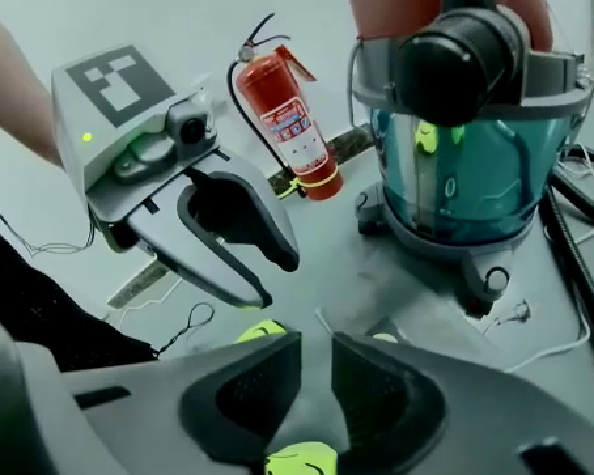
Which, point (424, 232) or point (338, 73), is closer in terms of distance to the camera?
point (424, 232)

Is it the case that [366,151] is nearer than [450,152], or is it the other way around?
[450,152]

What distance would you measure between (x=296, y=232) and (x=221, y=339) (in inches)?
14.51

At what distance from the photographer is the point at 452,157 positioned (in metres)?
0.170

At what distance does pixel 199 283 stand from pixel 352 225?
448mm

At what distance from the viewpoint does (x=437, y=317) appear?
0.951ft

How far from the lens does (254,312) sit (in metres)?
0.488

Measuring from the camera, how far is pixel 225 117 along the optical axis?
50.3 cm

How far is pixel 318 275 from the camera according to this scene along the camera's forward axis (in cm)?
46.5

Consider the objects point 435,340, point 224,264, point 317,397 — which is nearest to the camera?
point 224,264

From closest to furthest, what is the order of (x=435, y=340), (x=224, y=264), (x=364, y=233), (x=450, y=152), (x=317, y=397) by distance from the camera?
(x=224, y=264), (x=450, y=152), (x=435, y=340), (x=317, y=397), (x=364, y=233)

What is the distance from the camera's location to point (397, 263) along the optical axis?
15.21 inches

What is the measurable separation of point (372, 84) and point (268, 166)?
0.507 meters

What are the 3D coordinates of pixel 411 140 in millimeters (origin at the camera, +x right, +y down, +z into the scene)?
(127, -110, 186)

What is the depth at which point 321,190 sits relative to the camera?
587 millimetres

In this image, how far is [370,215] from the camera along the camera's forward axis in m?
0.402

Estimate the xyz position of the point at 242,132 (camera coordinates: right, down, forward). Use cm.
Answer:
(-16.7, -31.4, 54.6)

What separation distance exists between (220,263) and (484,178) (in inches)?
10.88

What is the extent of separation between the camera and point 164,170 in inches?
4.37

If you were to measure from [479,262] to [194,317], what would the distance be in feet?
2.429

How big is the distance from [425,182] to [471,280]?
18.0 centimetres

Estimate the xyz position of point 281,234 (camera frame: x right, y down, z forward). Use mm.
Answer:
(-11, -2, 146)
